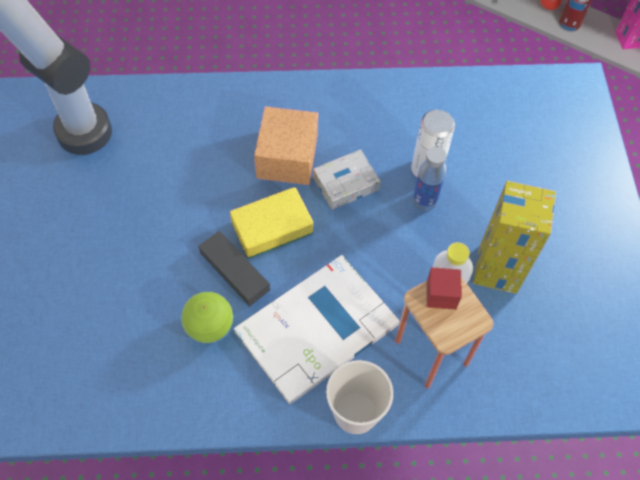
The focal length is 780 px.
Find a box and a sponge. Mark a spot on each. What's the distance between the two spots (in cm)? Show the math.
Box: at (286, 145), depth ≈ 127.1 cm
Sponge: at (271, 222), depth ≈ 123.6 cm
Offset across the image ≈ 12.8 cm
Depth offset = 127.1 - 123.6 = 3.5 cm
Total distance = √(offset across the image² + depth offset²) = √(12.8² + 3.5²) = 13.3 cm
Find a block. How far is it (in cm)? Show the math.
Position in the image: (444, 288)
Opposite edges: (443, 308), (445, 268)
Apparent size = √((445 - 443)² + (308 - 268)²) = 40 px
Actual size ≈ 5.3 cm
Depth = focal length × actual size / apparent size = 780 × 5.3 / 40 = 103.3 cm
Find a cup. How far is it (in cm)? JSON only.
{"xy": [359, 395], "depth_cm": 113.7}
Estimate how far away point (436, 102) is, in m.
1.404
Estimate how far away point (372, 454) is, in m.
1.738
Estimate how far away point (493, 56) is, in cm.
230.3
